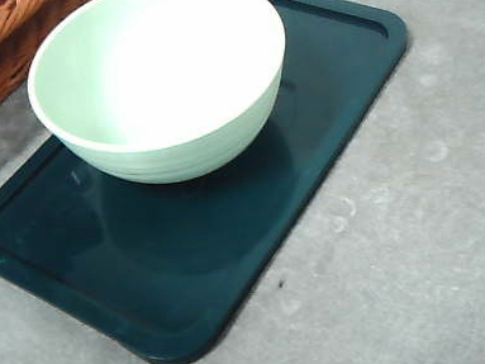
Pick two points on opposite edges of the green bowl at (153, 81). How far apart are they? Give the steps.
Physical size: about 12.8 cm
Opposite edges: (28, 78), (279, 78)
Size in pixels = 279 - 28 = 251 px
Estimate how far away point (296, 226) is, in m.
0.303
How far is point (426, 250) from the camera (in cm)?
28.7
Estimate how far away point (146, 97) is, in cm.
34.5
